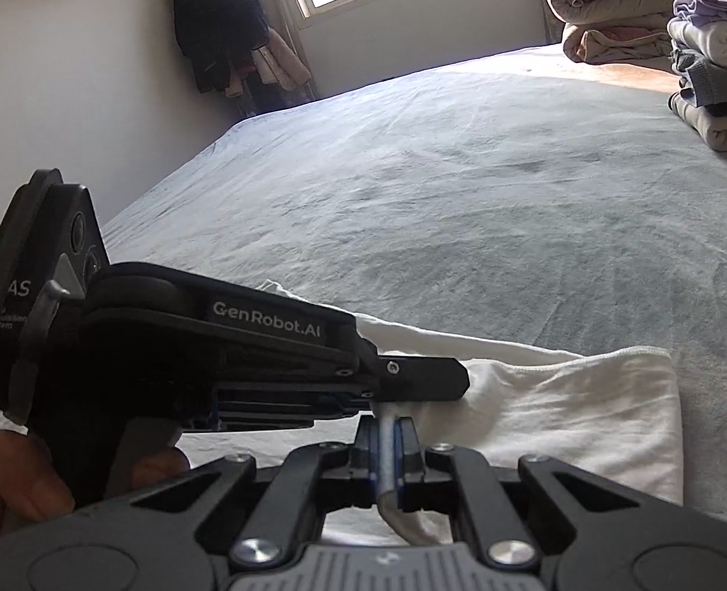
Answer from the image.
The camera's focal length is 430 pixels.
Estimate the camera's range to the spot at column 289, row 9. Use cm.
Around 235.9 centimeters.
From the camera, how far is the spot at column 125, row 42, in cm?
Around 189.6 centimeters.
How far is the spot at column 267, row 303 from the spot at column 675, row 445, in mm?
Around 158 millimeters.
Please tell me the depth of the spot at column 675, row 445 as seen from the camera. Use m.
Around 0.129 meters.
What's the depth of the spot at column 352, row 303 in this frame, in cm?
Around 34.6 centimeters.
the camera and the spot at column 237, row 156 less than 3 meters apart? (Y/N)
Y.
